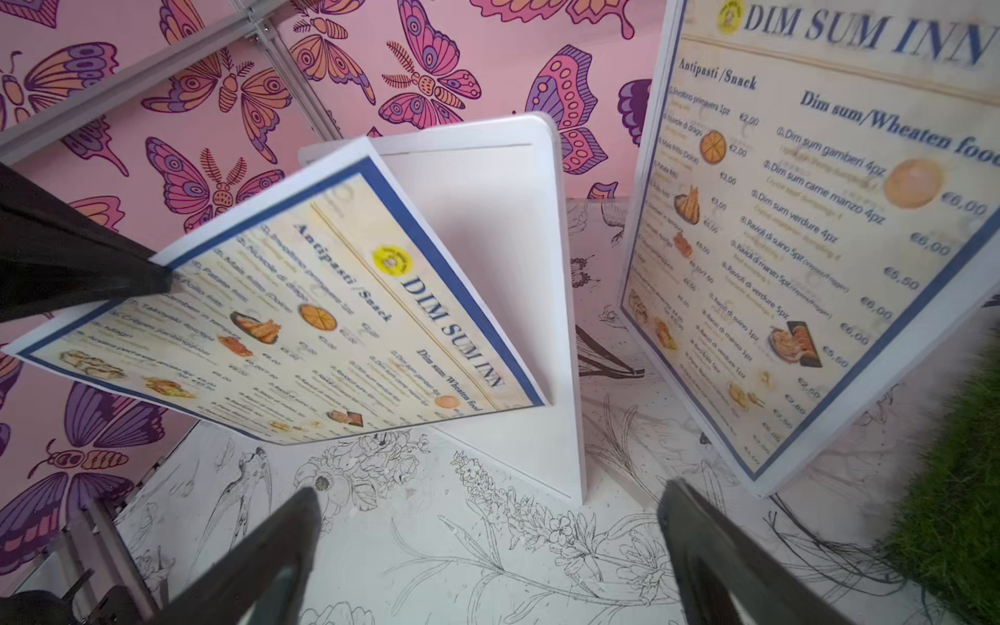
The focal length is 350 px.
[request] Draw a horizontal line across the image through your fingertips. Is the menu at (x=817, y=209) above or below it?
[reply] Above.
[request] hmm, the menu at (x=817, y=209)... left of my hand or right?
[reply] Right.
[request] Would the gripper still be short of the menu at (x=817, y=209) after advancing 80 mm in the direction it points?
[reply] Yes.
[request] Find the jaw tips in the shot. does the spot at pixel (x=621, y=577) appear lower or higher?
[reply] Lower.
